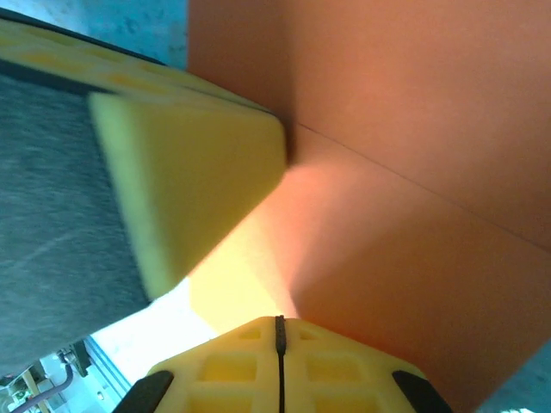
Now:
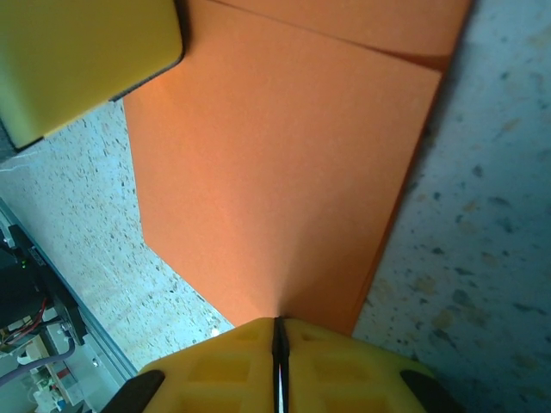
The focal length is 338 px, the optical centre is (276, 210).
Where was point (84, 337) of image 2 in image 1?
[88, 369]
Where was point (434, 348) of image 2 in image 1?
moved
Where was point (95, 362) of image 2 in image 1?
[100, 396]
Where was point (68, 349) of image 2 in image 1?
[65, 379]
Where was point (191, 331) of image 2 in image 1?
hidden
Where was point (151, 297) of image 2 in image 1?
hidden
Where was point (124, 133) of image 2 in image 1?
hidden
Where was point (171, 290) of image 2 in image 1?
hidden
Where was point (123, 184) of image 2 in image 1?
hidden
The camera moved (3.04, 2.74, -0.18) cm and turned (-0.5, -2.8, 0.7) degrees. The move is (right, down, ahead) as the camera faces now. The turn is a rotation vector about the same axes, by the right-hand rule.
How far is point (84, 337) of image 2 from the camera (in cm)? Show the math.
Same point in image 1: (88, 369)
Lens distortion: small
Without the rotation = (88, 369) rotated by (0.5, 2.8, -0.7) degrees = (112, 364)
Disparity in x = 112 - 84 = 28 px
Pixels from centre = 112 - 276 = -164 px
Depth = (focal length × move right - pixels from centre × move ahead) / disparity = (338 × 3.04 - (-164) × (-0.18)) / 28 = (1027.52 - 29.52) / 28 = 998 / 28 = 35.6 cm
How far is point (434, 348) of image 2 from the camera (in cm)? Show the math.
Same point in image 1: it moved, so can't triangulate
Depth by eye ≈ 6.2 cm
